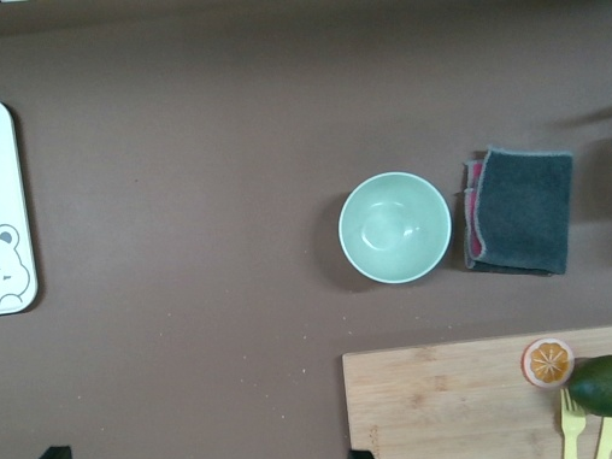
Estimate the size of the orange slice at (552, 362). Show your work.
Actual span ≈ 5.9 cm
Opposite edges: (522, 362), (574, 362)
Span in the image = 574 - 522 = 52 px
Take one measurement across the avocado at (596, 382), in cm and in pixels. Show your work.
Actual span ≈ 6.2 cm
Opposite edges: (596, 357), (596, 415)
Span in the image = 415 - 357 = 58 px
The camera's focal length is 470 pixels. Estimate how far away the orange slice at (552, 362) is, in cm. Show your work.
Distance from the camera = focal length · actual span / span in the image = 470 · 5.9 / 52 = 53.3 cm
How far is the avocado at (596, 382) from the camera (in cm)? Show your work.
Distance from the camera = focal length · actual span / span in the image = 470 · 6.2 / 58 = 50.2 cm
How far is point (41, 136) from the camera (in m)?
0.58
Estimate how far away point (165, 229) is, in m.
0.57
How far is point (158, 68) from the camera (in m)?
0.57
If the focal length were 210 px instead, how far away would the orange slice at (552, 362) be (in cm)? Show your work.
Distance from the camera = focal length · actual span / span in the image = 210 · 5.9 / 52 = 23.8 cm
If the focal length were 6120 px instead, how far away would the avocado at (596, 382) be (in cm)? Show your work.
Distance from the camera = focal length · actual span / span in the image = 6120 · 6.2 / 58 = 654.2 cm
